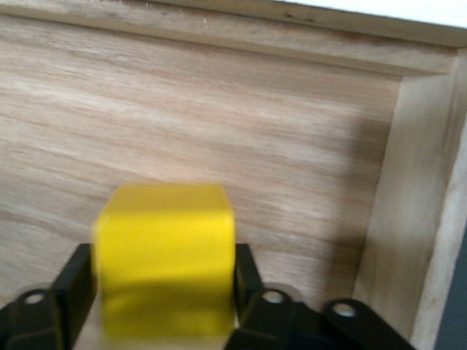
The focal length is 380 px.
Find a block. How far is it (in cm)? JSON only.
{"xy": [167, 259], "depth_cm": 13.4}
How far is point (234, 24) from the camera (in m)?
0.14
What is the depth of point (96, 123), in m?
0.18
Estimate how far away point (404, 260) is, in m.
0.15
